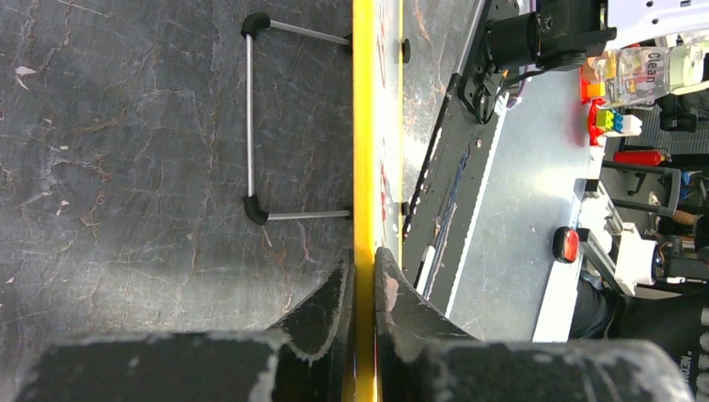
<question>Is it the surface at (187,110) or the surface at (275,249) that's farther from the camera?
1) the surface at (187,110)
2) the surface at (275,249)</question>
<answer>2)</answer>
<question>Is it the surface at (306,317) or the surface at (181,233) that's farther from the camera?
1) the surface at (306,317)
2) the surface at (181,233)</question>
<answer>2)</answer>
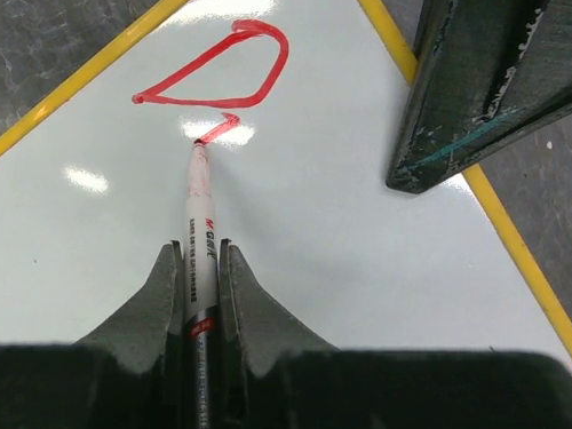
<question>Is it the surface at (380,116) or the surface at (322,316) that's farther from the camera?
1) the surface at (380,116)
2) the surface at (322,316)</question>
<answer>2)</answer>
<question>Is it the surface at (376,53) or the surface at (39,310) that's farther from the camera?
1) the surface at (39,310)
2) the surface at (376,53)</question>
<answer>1)</answer>
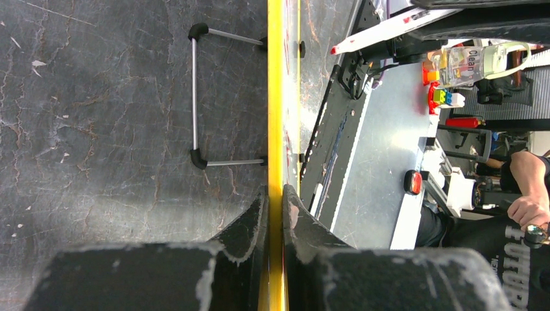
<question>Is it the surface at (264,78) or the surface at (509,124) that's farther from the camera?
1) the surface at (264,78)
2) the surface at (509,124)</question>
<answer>2)</answer>
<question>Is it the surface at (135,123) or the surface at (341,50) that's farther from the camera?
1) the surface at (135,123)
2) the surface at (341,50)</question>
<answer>1)</answer>
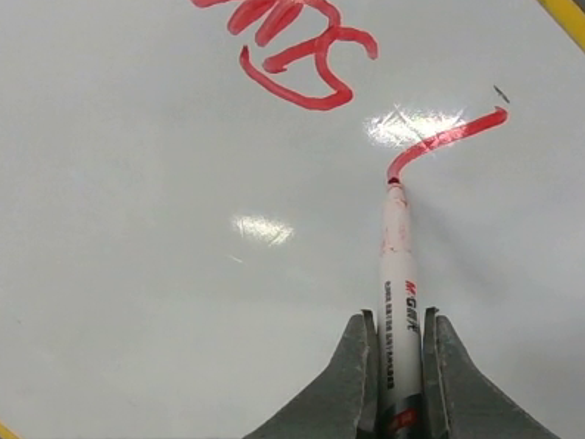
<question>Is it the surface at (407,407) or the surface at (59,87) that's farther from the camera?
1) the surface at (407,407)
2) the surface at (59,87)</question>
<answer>2)</answer>
